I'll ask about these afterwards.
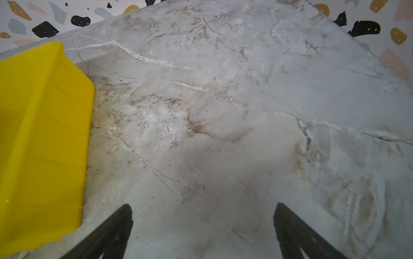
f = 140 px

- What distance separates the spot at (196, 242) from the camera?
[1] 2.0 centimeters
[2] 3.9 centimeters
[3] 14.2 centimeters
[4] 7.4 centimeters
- [3]
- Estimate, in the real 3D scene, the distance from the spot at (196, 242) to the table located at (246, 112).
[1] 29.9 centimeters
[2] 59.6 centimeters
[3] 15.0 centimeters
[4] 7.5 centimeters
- [3]
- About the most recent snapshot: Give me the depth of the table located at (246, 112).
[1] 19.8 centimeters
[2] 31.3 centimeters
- [1]
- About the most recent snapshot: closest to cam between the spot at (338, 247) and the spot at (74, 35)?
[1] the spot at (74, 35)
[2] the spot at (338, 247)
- [2]
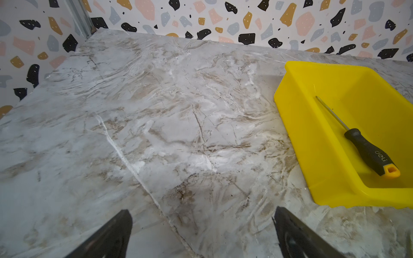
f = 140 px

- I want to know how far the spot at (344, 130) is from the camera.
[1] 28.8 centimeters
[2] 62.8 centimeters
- [1]
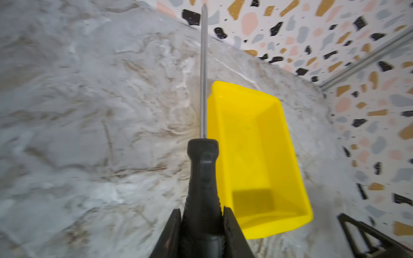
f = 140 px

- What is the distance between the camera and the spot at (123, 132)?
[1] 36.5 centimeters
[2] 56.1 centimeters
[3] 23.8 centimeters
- [3]
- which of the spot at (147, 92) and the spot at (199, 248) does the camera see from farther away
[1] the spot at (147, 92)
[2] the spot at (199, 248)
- [1]
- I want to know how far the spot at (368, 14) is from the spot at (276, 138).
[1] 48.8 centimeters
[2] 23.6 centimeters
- [1]
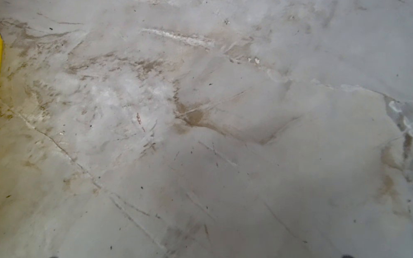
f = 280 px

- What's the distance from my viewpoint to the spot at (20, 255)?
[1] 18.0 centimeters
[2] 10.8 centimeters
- [1]
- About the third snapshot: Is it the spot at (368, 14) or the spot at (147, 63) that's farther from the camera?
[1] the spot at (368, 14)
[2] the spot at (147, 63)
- [1]
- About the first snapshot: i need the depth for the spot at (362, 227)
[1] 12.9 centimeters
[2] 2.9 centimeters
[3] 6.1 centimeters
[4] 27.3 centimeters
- [1]
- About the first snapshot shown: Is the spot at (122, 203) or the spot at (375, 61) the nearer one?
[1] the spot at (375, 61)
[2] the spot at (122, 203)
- [2]
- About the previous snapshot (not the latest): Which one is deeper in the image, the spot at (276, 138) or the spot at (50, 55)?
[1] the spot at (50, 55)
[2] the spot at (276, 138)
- [2]
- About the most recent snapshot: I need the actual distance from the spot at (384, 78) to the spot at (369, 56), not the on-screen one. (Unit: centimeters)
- 1.8 centimeters
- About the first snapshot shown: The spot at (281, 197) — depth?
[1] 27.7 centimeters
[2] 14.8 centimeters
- [2]
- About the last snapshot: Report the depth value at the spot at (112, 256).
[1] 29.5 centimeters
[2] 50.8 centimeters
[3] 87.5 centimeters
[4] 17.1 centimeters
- [4]
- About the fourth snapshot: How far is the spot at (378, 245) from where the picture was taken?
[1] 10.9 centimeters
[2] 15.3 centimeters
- [2]
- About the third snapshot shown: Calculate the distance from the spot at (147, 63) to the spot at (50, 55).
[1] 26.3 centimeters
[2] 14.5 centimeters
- [2]
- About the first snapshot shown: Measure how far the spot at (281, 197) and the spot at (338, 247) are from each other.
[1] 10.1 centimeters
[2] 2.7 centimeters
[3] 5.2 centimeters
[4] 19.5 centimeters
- [3]
